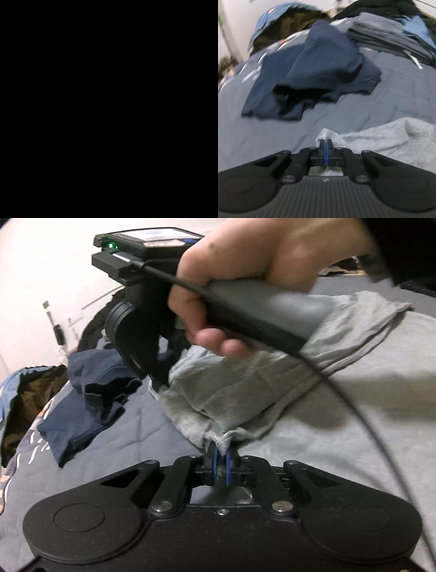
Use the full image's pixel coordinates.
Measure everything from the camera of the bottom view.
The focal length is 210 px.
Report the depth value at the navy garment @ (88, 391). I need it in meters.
0.247 meters.
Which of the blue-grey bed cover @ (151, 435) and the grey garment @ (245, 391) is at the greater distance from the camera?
The blue-grey bed cover.
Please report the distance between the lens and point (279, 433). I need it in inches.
6.3 inches.
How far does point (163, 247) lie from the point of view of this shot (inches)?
4.0 inches.
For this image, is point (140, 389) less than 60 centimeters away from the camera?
Yep.
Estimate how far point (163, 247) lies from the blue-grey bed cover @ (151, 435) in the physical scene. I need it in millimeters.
179 millimeters.
